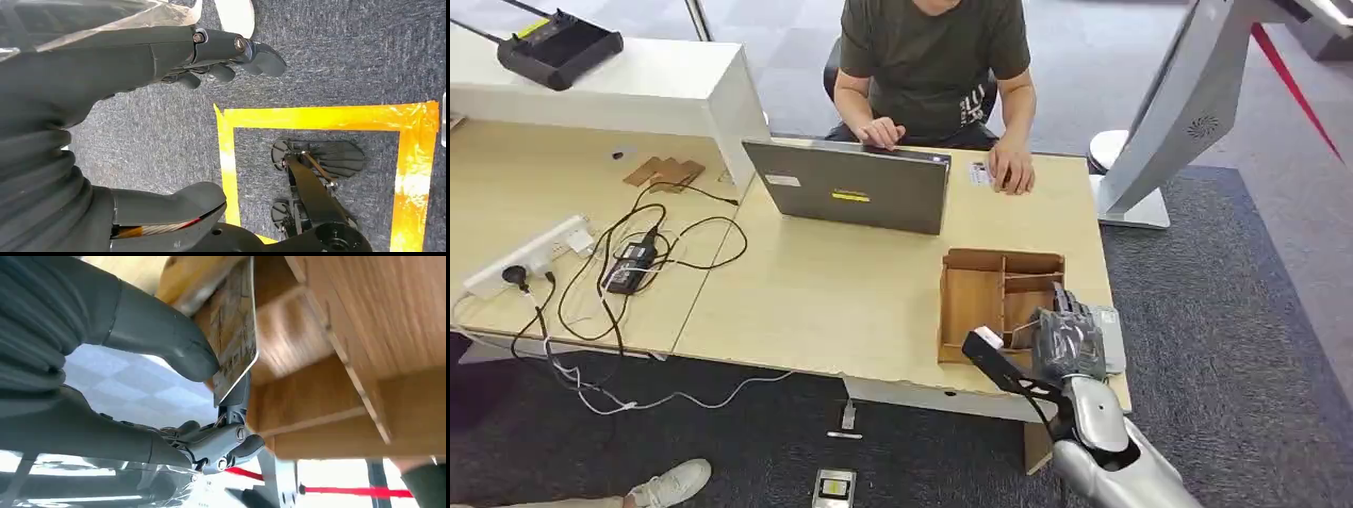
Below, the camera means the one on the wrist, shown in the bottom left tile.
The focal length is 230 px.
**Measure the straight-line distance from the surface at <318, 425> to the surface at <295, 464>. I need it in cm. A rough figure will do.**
It's about 136cm.

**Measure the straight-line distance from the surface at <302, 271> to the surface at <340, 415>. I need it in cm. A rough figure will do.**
It's about 10cm.

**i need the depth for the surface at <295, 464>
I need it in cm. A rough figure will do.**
142cm, roughly.

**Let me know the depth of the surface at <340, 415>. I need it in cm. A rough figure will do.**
The surface at <340, 415> sits about 16cm away.

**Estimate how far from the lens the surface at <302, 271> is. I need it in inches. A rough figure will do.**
Maybe 4in.

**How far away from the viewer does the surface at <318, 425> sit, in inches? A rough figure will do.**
The depth is 8in.

